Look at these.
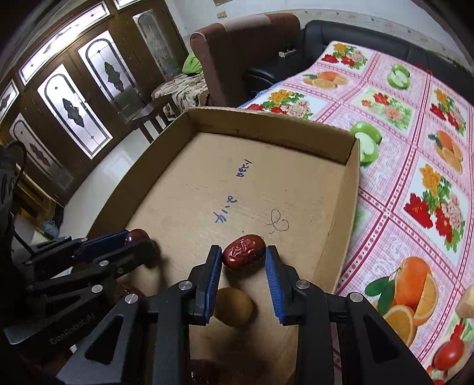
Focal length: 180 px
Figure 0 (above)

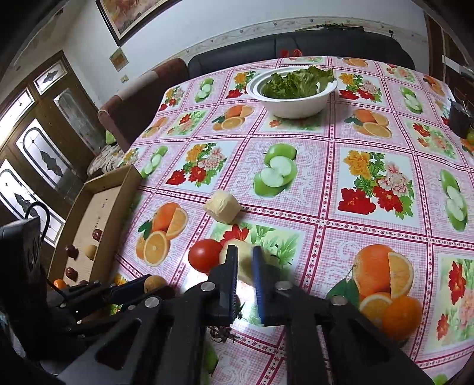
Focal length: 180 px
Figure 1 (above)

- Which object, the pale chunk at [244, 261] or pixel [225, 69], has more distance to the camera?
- Pixel [225, 69]
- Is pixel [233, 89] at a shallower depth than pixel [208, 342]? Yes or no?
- No
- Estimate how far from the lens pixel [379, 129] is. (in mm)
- About 196 millimetres
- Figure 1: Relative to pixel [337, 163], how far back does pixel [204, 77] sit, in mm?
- About 227 millimetres
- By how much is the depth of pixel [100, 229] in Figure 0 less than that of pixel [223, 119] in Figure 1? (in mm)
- 177 millimetres
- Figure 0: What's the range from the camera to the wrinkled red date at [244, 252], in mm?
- About 117 millimetres
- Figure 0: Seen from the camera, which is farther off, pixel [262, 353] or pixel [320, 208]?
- Pixel [320, 208]
